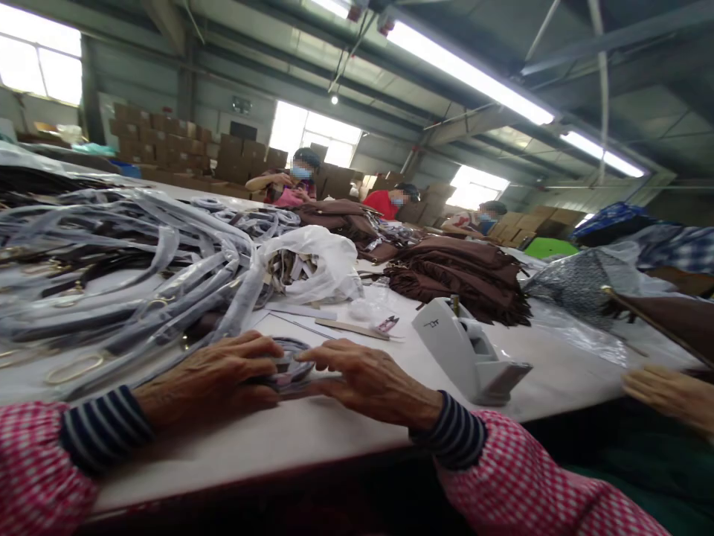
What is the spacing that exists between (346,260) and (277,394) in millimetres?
325

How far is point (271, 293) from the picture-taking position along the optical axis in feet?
1.419

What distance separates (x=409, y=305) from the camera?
60.3 cm

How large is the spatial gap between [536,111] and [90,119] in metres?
6.538

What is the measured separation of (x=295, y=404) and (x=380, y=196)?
78.98 inches

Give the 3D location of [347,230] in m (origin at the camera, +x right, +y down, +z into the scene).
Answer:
(-0.046, -0.218, 1.000)

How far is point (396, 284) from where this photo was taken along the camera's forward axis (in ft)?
2.200

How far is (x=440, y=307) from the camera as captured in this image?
481mm

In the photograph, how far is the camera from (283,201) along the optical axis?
155.7 centimetres

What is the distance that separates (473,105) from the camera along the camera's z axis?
455.4cm

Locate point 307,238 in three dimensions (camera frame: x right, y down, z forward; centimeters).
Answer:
(-11.3, -8.8, 50.5)

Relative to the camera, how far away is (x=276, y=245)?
462 millimetres

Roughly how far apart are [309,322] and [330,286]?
0.344 ft

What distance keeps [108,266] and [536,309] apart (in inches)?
46.76

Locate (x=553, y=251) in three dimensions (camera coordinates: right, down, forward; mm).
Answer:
(1873, -214, 2417)

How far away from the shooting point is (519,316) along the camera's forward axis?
0.718 m

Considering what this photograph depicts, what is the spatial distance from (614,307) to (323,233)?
711 millimetres

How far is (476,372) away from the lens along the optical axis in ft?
1.238
